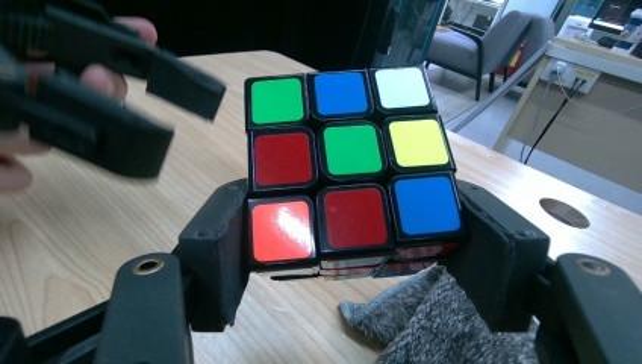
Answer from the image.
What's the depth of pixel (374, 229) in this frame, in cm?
Maybe 7.5 cm.
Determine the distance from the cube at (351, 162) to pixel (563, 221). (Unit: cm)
I'd say 35.9 cm.
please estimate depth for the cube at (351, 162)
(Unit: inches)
About 3.2 in from the camera.
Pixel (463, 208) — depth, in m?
It's 0.080 m away.
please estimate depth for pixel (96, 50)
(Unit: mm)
Roughly 157 mm.
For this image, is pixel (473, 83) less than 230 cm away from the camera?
Nope
